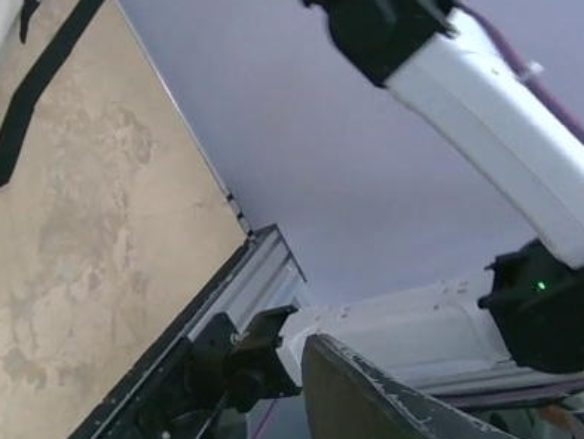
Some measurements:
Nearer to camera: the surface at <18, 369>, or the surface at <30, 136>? The surface at <18, 369>
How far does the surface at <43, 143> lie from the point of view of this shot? 0.633 meters
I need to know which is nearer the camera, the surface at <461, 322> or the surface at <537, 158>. The surface at <537, 158>
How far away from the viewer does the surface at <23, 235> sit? 0.579 meters
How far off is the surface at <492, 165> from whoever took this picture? 0.452 meters
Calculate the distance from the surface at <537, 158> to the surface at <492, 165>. 0.026 meters
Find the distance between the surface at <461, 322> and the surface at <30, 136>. 0.436 meters
